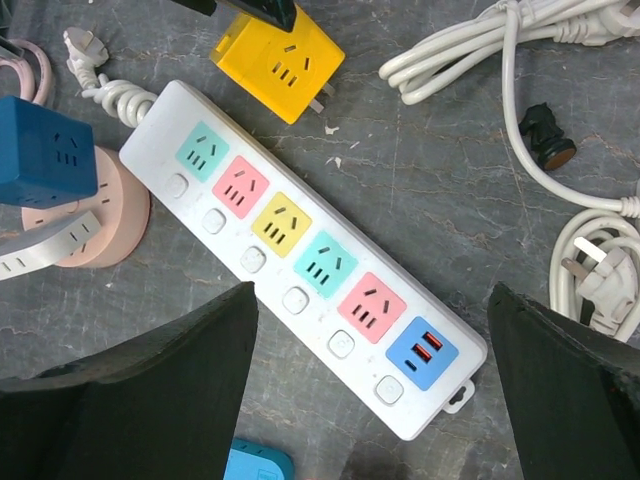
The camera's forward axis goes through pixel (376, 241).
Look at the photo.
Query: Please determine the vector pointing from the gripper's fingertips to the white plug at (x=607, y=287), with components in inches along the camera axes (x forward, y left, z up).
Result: [3.5, -5.1, -0.3]
